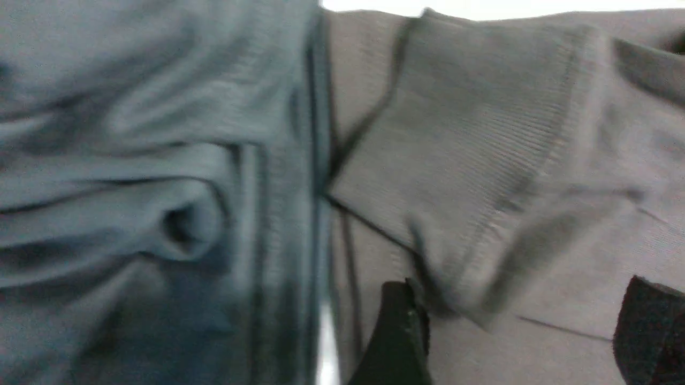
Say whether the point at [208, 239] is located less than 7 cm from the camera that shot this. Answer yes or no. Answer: No.
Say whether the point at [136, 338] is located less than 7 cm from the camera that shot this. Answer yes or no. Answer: No.
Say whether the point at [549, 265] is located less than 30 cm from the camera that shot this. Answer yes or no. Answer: Yes.
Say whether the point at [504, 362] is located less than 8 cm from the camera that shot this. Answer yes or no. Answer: No.
